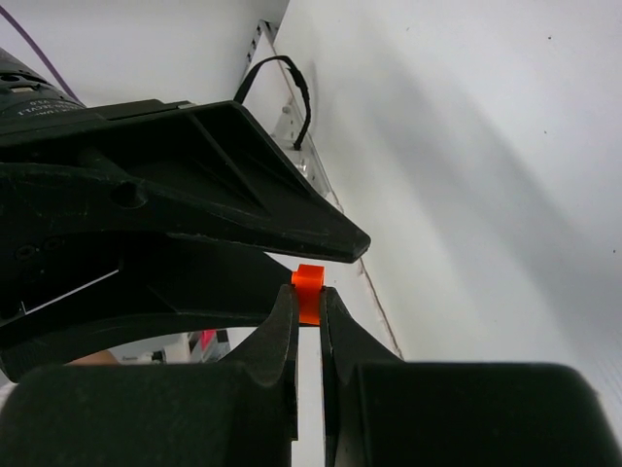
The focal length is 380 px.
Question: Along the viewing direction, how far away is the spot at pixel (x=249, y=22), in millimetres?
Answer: approx. 746 millimetres

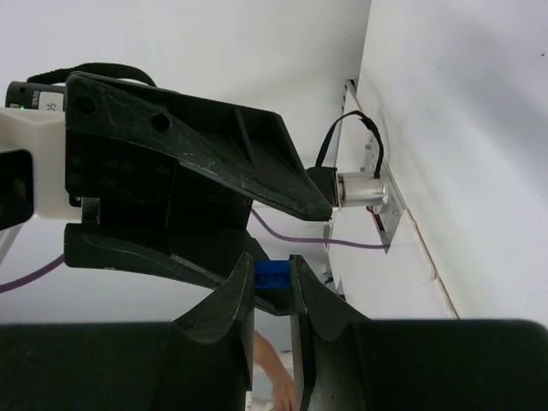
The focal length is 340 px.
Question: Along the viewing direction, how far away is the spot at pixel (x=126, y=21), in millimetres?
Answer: approx. 705 millimetres

